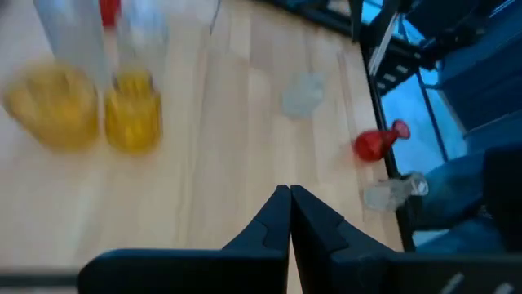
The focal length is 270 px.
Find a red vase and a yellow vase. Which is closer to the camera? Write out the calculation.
Red vase: pixel (376, 140), depth ≈ 53.6 cm
Yellow vase: pixel (133, 101), depth ≈ 24.7 cm
Depths: 24.7 < 53.6
Closer: yellow vase
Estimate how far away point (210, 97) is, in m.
0.47
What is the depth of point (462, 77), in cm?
285.1
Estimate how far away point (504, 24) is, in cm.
255.9
